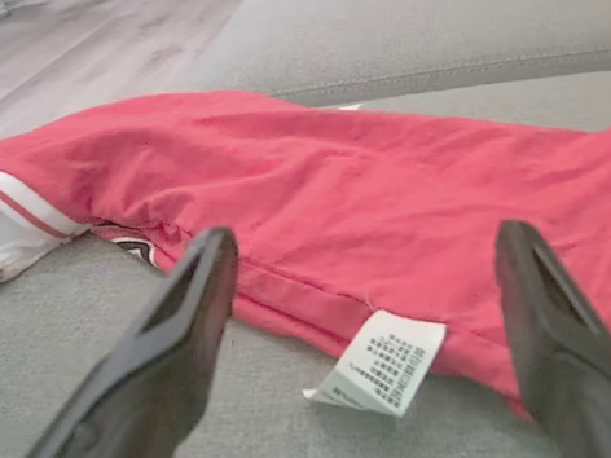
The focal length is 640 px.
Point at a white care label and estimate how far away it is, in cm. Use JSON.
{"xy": [376, 378], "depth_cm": 19.8}
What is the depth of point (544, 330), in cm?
8.3
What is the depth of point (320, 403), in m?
0.217
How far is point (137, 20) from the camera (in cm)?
262.8
